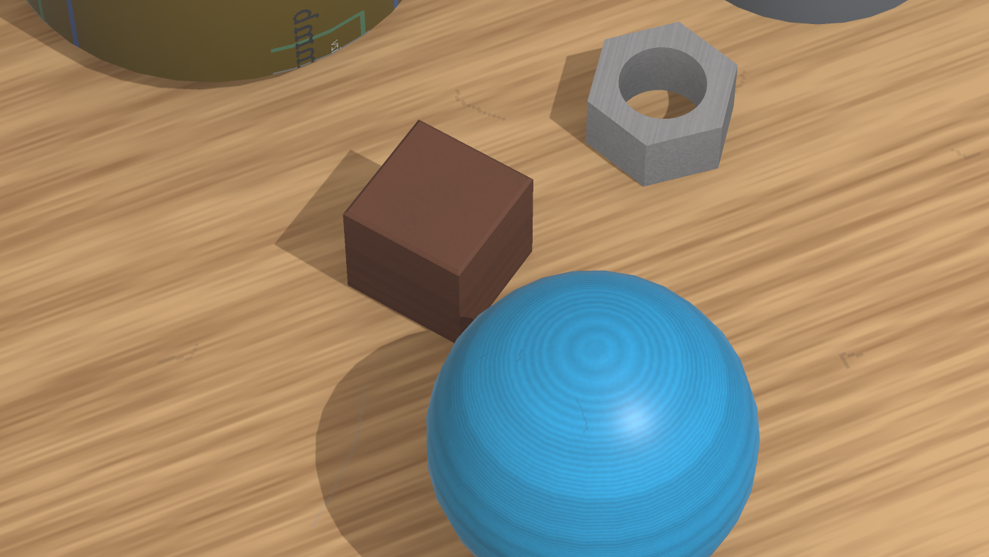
Q: In three-dimensional space, how far apart are the spot at pixel (46, 153) and the ball at pixel (592, 424)? Answer in inches. A rough figure will do.
A: 6 inches
Q: Depth of the nut at pixel (662, 69) from the viewer? Answer in inches. A rough figure will do.
A: 26 inches
Q: Quick one: depth of the ball at pixel (592, 424)? Answer in inches. A rough figure will do.
A: 22 inches
Q: What distance separates the spot at pixel (282, 18) from the camera? Answer in inches. A rough figure will do.
A: 25 inches
Q: The spot at pixel (536, 524) — depth? Answer in inches. A rough figure will do.
A: 22 inches
Q: Please tell me the depth of the block at pixel (439, 231) as seen from the camera. Answer in inches. A rough figure will do.
A: 24 inches
Q: Which of these two is further from the camera: the spot at pixel (674, 85), the spot at pixel (562, 505)?
A: the spot at pixel (674, 85)
